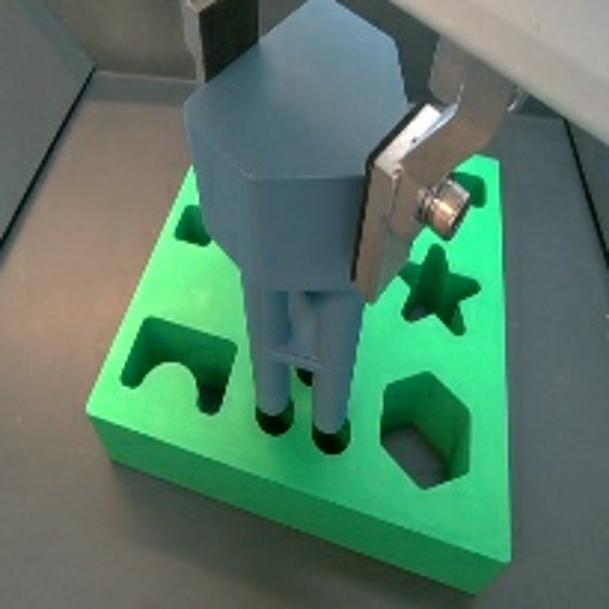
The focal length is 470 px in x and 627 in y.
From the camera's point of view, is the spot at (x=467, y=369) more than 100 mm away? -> Yes.
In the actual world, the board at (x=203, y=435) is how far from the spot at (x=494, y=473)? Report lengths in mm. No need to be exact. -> About 154 mm apart.
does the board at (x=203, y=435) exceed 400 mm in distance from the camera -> No.
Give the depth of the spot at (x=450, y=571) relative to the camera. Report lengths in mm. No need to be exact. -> 256 mm or so.
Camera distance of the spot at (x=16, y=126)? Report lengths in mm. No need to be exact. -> The camera is 399 mm from the spot at (x=16, y=126).
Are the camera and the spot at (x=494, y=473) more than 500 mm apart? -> No.
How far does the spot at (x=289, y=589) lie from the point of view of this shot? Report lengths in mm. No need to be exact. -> About 265 mm from the camera.
